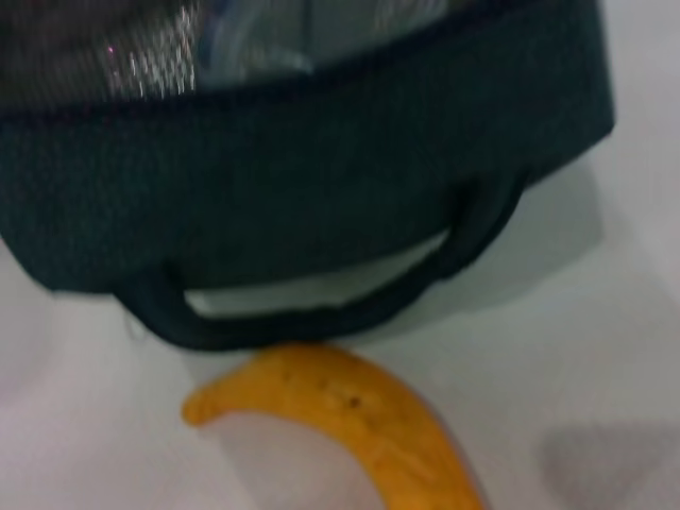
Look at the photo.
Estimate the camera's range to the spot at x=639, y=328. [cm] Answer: 28.9
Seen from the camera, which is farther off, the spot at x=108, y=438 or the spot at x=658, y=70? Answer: spot at x=658, y=70
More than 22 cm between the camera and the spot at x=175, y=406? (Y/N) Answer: Y.
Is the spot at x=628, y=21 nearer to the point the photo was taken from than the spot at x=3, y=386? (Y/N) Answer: N.
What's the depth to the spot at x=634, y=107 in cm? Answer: 34.6
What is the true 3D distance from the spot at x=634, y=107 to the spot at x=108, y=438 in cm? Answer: 31.1
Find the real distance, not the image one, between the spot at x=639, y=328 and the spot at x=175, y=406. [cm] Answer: 21.1
